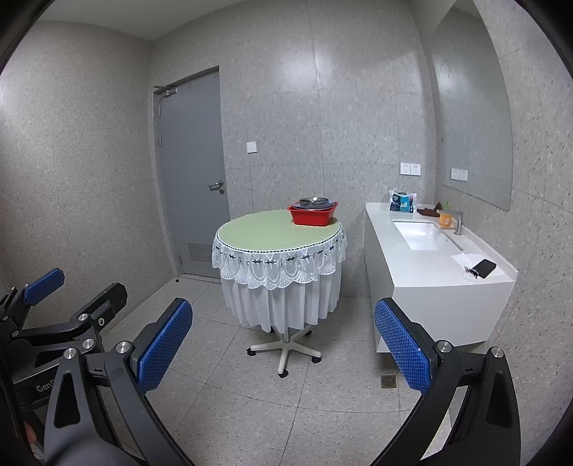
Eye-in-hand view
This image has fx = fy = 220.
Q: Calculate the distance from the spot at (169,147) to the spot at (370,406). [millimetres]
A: 2761 mm or so.
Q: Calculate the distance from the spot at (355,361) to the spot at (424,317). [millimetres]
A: 782 mm or so.
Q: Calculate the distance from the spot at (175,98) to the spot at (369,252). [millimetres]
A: 2316 mm or so.
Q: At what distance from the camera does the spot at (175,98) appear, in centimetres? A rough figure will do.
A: The depth is 177 cm.
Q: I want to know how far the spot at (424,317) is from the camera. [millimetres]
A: The spot at (424,317) sits about 647 mm away.
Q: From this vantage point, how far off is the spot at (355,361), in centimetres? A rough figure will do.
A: 123 cm or so.
